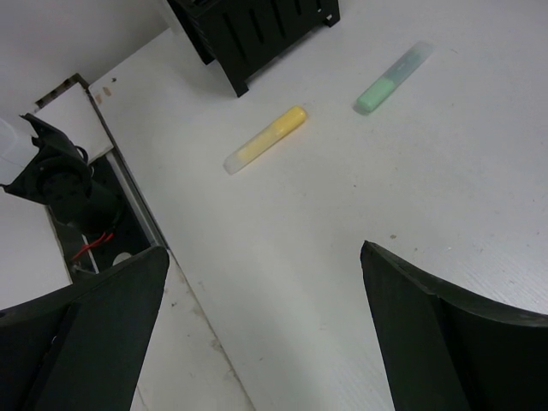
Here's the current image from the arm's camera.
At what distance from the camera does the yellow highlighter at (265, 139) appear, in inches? 16.5 inches.
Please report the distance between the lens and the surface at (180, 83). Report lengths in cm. 52.5 centimeters.
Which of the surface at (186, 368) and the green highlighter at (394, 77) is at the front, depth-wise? The surface at (186, 368).
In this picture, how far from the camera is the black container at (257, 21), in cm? 41.0 centimeters.
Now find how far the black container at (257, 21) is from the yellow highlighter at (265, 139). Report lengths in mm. 144 millimeters.
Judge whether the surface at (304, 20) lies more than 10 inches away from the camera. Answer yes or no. Yes.
